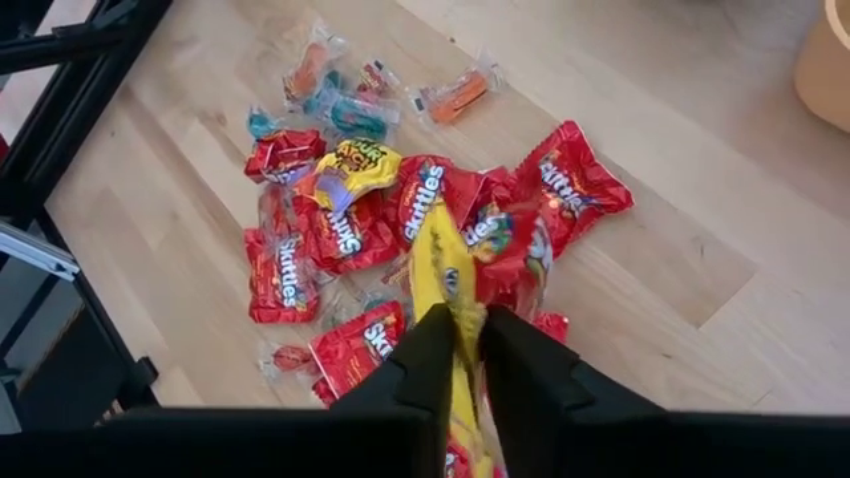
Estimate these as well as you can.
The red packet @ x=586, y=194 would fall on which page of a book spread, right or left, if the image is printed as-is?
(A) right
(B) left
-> (A) right
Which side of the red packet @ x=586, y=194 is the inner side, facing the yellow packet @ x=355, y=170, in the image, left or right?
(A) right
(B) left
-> (B) left
